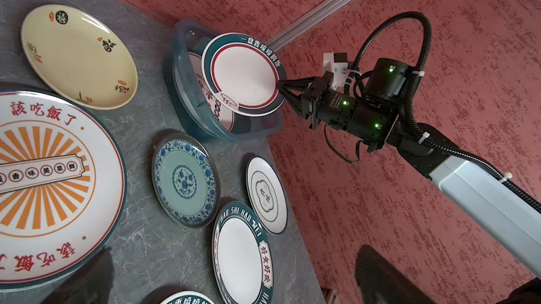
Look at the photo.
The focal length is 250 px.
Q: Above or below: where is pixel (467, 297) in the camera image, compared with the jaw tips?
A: Pixel (467, 297) appears below the jaw tips in the camera image.
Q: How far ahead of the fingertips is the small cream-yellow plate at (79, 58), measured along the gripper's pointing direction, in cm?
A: Roughly 29.3 cm.
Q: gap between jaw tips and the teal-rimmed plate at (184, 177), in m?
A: Looks like 0.345 m.
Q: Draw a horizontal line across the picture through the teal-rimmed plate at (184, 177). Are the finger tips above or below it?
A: The finger tips appear below the teal-rimmed plate at (184, 177) in the picture.
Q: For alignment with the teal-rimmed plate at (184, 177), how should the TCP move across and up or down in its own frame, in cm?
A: Shift 8.2 cm to the left and 18.5 cm down.
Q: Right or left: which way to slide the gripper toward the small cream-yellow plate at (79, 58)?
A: Left, as far as I can tell.
